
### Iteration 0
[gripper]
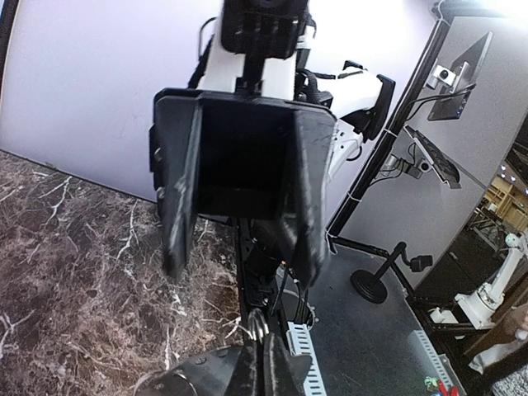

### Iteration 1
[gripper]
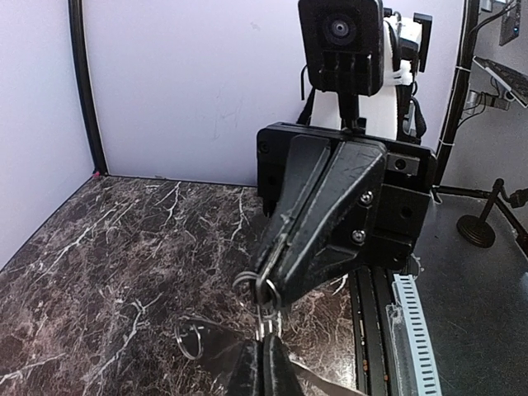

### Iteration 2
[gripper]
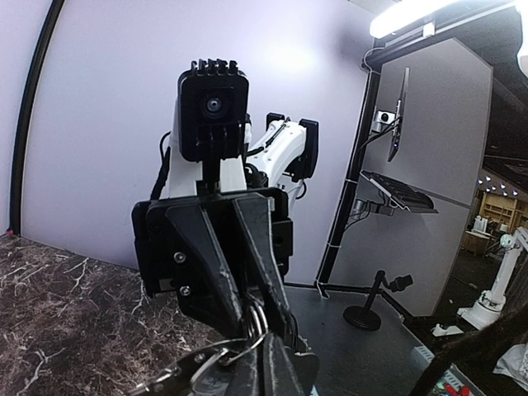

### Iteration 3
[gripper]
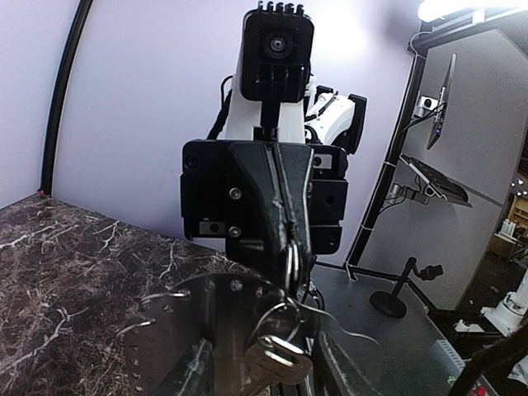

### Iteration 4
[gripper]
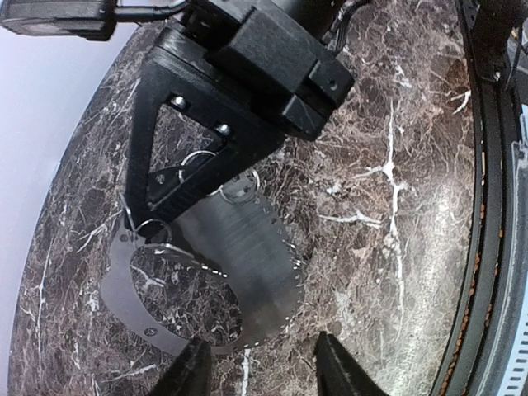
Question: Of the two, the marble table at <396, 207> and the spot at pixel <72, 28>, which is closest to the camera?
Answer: spot at pixel <72, 28>

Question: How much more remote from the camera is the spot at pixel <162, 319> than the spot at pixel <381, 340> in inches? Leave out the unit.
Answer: 3.0

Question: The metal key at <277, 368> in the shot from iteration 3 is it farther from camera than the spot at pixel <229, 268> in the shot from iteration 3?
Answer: No.

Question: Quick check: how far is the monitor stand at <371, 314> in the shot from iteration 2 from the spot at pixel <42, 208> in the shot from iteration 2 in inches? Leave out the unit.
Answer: 40.9

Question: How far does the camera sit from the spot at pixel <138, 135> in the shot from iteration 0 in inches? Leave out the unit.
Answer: 24.2

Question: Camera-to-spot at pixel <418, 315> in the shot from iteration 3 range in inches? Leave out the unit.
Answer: 26.0

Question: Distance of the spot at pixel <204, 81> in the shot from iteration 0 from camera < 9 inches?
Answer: Yes.

